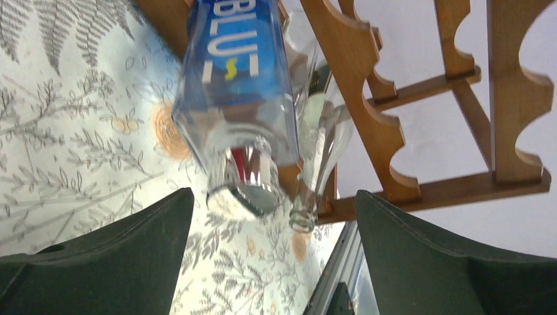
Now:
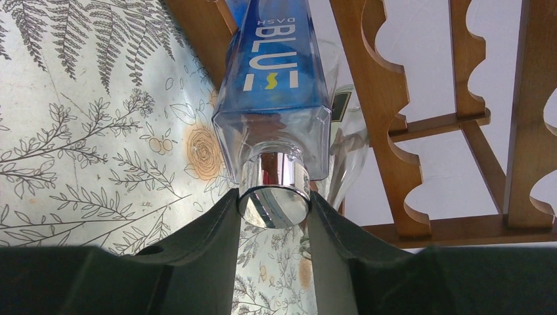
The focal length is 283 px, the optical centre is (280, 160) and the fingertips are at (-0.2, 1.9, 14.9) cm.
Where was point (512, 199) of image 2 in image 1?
[497, 153]
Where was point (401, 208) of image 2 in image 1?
[388, 174]
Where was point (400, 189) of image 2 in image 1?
[383, 153]
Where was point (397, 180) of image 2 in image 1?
[378, 144]
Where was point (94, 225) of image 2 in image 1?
[55, 205]
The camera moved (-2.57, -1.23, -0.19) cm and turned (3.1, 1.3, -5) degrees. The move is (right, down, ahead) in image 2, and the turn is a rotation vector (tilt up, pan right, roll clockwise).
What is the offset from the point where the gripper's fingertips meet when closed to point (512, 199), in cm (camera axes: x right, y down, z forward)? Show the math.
In image 1: (497, 153)
Lens distortion: small
Without the rotation = (497, 153) rotated by (-3.1, -1.3, 5) degrees = (487, 187)
Parallax in x = 487 - 512 = -25 px
Pixels from centre = 487 - 280 = 207 px
Depth = (focal length · move right - pixels from centre · move ahead) / parallax = (283 · (-2.57) - 207 · (-0.19)) / (-25) = (-727.31 - (-39.33)) / (-25) = -687.98 / (-25) = 27.5 cm
Right of the camera ≈ 22.9 cm
Down from the camera ≈ 3.9 cm
From the fingertips = (right, down, depth) - fingertips = (22.9, 3.9, 27.5) - (-0.2, 1.9, 14.9) = (23.1, 2.0, 12.6) cm
Between the fingers? no
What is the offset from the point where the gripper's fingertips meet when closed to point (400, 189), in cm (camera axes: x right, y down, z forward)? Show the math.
In image 1: (383, 153)
Lens distortion: small
Without the rotation = (383, 153) rotated by (-3.1, -1.3, 5) degrees = (375, 177)
Parallax in x = 375 - 400 = -25 px
Pixels from centre = 375 - 280 = 95 px
Depth = (focal length · move right - pixels from centre · move ahead) / parallax = (283 · (-2.57) - 95 · (-0.19)) / (-25) = (-727.31 - (-18.05)) / (-25) = -709.26 / (-25) = 28.4 cm
Right of the camera = (x - centre x) · depth / focal length = (400 - 280) · 28.4 / 283 = 12.0 cm
Down from the camera = (y - centre y) · depth / focal length = (189 - 160) · 28.4 / 283 = 2.9 cm
From the fingertips = (right, down, depth) - fingertips = (12.0, 2.9, 28.4) - (-0.2, 1.9, 14.9) = (12.2, 1.0, 13.5) cm
Between the fingers? no
